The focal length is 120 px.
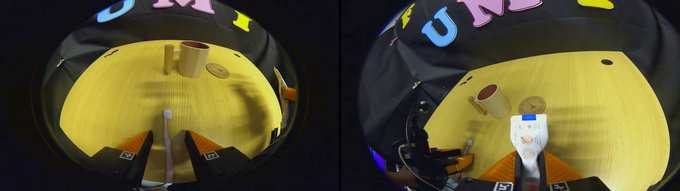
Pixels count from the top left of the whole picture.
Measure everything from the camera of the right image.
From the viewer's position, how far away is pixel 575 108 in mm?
283

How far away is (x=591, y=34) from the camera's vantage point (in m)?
0.386

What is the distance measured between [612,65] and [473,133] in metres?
0.634

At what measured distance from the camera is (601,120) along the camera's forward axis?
0.710 ft

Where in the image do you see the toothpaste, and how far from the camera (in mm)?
(528, 135), 131 mm

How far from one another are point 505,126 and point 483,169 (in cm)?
16.6

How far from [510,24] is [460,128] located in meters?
0.589

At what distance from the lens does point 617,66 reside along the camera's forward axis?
312 mm

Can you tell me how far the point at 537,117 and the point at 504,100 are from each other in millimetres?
226

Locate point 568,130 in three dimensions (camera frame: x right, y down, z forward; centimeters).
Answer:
(14.0, 9.7, 24.4)

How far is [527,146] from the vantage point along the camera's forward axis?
0.121 meters

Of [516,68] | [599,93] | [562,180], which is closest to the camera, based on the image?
[562,180]

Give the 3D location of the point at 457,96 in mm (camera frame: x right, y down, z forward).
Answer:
(-338, 2, 692)

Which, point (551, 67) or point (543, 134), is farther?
point (551, 67)

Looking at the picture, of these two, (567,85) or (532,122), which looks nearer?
(532,122)

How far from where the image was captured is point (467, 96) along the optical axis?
632 millimetres

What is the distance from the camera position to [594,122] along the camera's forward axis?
223mm

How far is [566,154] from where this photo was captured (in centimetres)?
20.2
